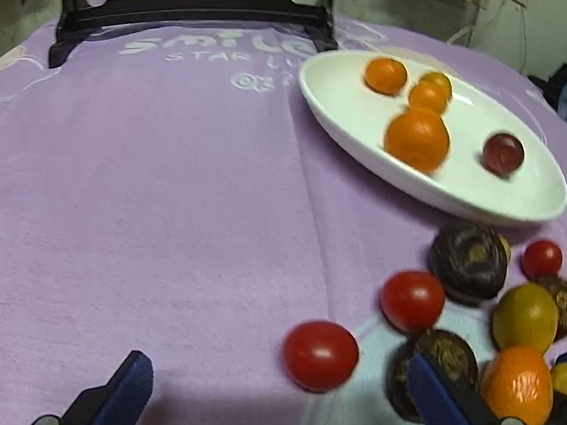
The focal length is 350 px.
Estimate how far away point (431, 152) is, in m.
0.209
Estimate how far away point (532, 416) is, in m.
0.112
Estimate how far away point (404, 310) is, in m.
0.148
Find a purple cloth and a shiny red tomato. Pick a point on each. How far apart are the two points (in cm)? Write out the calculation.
Purple cloth: pixel (156, 194), depth ~ 19.1 cm
Shiny red tomato: pixel (318, 352), depth ~ 12.7 cm
Offset across the image ~ 11.1 cm
Depth offset = 19.1 - 12.7 = 6.4 cm
Straight-line distance = sqrt(offset across the image**2 + depth offset**2) = sqrt(11.1**2 + 6.4**2) = 12.8 cm
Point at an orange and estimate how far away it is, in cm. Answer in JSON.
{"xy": [518, 380], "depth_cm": 12.0}
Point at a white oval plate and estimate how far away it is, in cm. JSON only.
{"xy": [356, 114], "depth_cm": 27.7}
